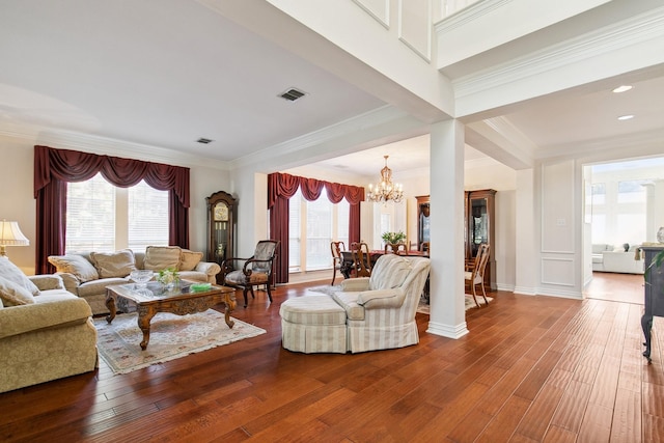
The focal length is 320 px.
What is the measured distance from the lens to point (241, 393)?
2.19 m

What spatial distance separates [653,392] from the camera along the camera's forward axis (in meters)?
2.21

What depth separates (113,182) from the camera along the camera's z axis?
5.17m

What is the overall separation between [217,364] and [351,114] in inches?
125

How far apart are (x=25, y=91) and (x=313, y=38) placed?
3.47m

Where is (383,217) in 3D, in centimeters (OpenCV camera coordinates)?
(133, -11, 827)

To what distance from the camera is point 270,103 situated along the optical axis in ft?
12.3

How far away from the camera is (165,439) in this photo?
1698mm

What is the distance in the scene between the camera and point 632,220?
363 inches

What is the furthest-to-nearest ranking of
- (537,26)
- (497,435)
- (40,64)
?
(40,64), (537,26), (497,435)

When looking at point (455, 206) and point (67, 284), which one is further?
point (67, 284)

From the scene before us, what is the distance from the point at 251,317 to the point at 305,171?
391 centimetres

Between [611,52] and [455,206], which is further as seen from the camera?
[455,206]

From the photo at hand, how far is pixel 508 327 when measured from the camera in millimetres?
3715

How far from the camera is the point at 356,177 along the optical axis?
8.36 m

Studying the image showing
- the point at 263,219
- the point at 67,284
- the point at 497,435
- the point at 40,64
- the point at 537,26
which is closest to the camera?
the point at 497,435

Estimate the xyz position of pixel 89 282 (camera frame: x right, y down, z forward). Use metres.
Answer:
(-3.16, 0.80, 4.18)

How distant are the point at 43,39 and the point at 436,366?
406cm

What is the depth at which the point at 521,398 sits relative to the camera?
6.98 feet

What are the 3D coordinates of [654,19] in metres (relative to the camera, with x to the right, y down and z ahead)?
(2.23, -1.40, 2.22)

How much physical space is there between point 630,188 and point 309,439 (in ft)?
38.7

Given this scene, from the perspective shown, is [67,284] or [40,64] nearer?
[40,64]

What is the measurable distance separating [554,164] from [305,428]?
19.7 feet
